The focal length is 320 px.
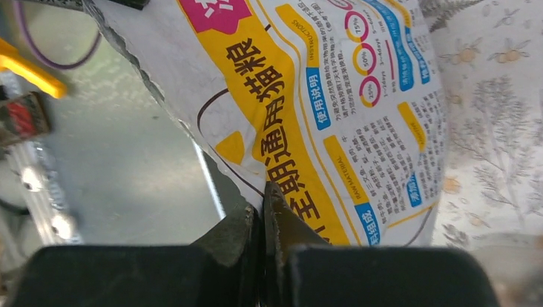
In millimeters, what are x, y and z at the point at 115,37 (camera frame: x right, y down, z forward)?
(-61, -45, 122)

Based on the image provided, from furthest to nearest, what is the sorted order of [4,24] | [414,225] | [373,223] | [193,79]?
[4,24] → [414,225] → [373,223] → [193,79]

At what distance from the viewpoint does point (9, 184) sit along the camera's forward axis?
2.159 ft

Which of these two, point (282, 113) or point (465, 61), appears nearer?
point (282, 113)

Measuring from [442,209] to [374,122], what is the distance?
0.224m

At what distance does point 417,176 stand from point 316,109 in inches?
3.50

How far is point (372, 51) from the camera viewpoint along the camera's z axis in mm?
192

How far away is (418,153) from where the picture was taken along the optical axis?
0.677ft

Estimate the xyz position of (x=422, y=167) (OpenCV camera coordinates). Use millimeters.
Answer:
(98, 9, 209)

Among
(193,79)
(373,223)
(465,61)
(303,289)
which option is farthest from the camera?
(465,61)

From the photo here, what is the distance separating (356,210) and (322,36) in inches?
3.68

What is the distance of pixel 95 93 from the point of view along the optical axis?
50.1 cm

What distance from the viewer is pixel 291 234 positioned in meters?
0.085

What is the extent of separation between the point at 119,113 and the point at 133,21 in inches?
16.00

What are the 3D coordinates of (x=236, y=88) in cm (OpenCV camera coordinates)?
(-1.6, -2.9, 14.1)

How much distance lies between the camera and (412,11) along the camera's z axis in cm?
23.9

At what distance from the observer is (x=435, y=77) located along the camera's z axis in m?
0.234

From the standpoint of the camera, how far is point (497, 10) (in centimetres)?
29.4

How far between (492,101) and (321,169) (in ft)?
0.819

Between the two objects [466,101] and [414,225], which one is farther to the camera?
[466,101]

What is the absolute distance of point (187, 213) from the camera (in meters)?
0.488

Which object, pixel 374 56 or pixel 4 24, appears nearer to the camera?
pixel 374 56

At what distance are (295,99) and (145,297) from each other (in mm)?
136
